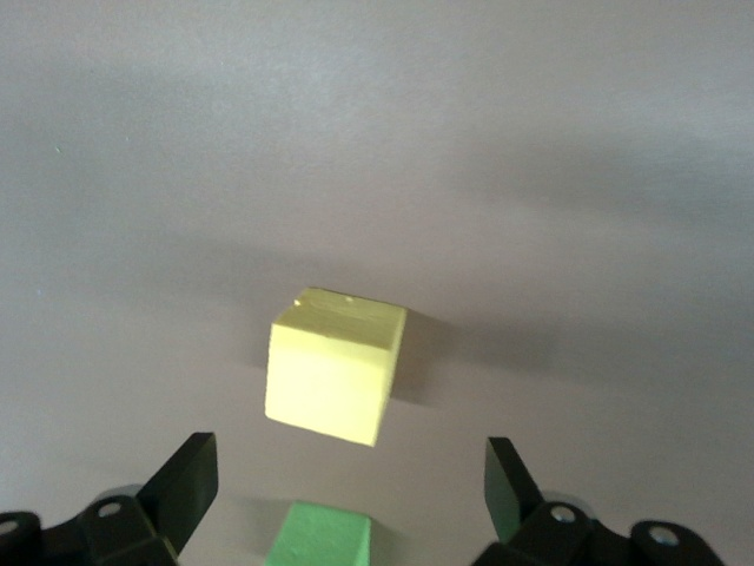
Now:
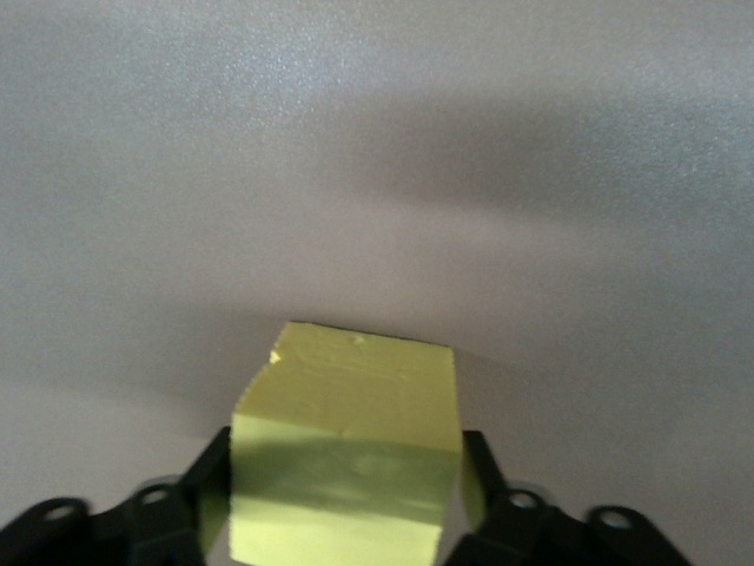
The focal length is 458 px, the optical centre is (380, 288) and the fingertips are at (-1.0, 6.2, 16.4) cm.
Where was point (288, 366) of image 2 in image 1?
[304, 307]
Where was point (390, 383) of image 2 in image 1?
[361, 320]
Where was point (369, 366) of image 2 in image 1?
[351, 312]
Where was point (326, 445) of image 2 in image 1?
[320, 340]
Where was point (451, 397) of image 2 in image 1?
[396, 329]
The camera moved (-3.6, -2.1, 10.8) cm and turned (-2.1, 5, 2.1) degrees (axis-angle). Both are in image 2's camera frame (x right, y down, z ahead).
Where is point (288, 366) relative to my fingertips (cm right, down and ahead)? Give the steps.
Match in image 1: (304, 307)
Lens distortion: small
With the camera's turn undone = (304, 307) rotated by (2.1, -5, -2.1) degrees = (263, 294)
Shift in y = 294 - 366 = -72 px
Pixels from centre = 294 - 288 = 6 px
Depth = (focal length × move down - pixels from centre × move ahead) / shift = (458 × (-2.1) - 6 × 10.8) / (-72) = (-961.8 - 64.8) / (-72) = -1026.6 / (-72) = 14.3 cm
Right of the camera = (x - centre x) × depth / focal length = (288 - 380) × 14.3 / 458 = -2.9 cm
Down from the camera = (y - centre y) × depth / focal length = (366 - 288) × 14.3 / 458 = 2.4 cm
Offset = (right, down, depth) - fingertips = (-2.9, 2.4, 14.3) - (-1.0, 6.2, 16.4) = (-1.9, -3.8, -2.1) cm
Between the fingers? no
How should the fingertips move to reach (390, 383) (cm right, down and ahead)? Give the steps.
Match in image 1: (361, 320)
Lens distortion: small
With the camera's turn undone = (361, 320) rotated by (2.1, -5, -2.1) degrees = (322, 305)
Shift in y = 305 - 383 = -78 px
Pixels from centre = 305 - 288 = 17 px
Depth = (focal length × move down - pixels from centre × move ahead) / shift = (458 × (-2.1) - 17 × 10.8) / (-78) = (-961.8 - 183.6) / (-78) = -1145.4 / (-78) = 14.7 cm
Right of the camera = (x - centre x) × depth / focal length = (390 - 380) × 14.7 / 458 = 0.3 cm
Down from the camera = (y - centre y) × depth / focal length = (383 - 288) × 14.7 / 458 = 3.0 cm
Offset = (right, down, depth) - fingertips = (0.3, 3.0, 14.7) - (-1.0, 6.2, 16.4) = (1.3, -3.2, -1.7) cm
Between the fingers? no
